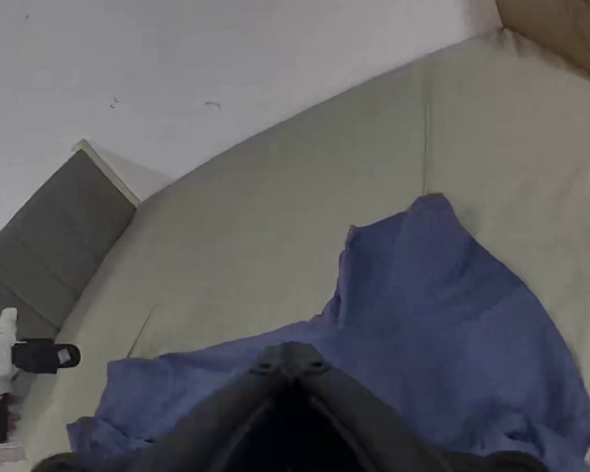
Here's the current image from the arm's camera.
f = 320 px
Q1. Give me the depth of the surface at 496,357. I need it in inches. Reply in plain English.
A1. The depth is 9.2 inches.

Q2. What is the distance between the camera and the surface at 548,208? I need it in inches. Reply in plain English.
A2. About 11.4 inches.

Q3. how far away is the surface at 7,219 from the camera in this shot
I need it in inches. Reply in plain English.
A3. About 62.9 inches.

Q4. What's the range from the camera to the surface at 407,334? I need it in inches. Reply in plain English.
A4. 11.8 inches, roughly.

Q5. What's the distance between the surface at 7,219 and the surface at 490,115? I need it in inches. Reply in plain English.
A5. Approximately 100.2 inches.

